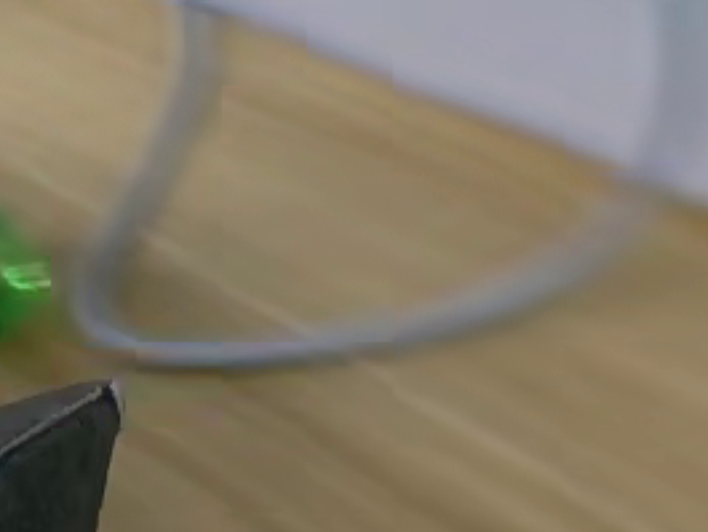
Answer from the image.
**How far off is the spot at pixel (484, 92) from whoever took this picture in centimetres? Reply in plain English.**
Maybe 38.2 centimeters.

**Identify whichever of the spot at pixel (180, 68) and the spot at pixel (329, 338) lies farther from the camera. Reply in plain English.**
The spot at pixel (180, 68) is the more distant one.

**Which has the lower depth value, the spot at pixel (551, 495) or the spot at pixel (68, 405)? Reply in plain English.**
It looks like the spot at pixel (68, 405) is nearer.

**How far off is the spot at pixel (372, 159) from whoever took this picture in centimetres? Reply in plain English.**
The camera is 38.4 centimeters from the spot at pixel (372, 159).

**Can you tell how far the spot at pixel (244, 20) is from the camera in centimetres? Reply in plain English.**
Maybe 47.0 centimeters.

